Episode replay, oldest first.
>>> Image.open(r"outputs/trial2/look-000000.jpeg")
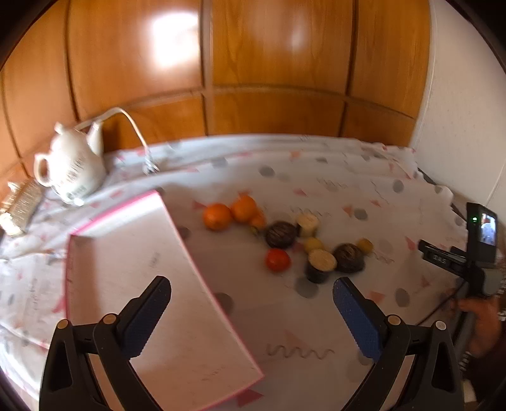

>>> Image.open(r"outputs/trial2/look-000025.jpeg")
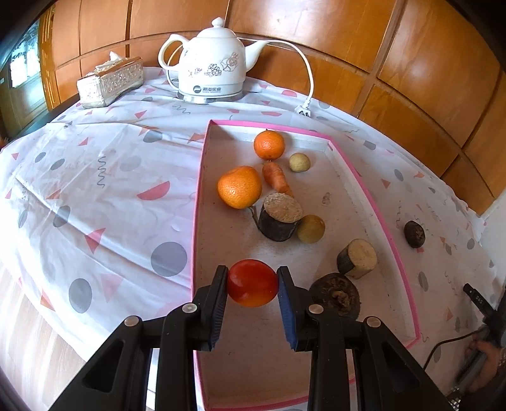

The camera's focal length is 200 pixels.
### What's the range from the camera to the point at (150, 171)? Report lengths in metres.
0.204 meters

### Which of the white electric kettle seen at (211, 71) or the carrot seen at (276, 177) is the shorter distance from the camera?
the carrot

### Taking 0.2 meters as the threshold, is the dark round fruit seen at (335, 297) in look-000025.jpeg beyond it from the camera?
no

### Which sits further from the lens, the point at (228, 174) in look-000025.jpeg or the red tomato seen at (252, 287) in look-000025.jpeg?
the point at (228, 174) in look-000025.jpeg

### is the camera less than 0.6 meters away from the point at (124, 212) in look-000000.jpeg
yes

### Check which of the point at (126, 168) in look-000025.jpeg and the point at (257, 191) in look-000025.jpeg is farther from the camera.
the point at (126, 168) in look-000025.jpeg

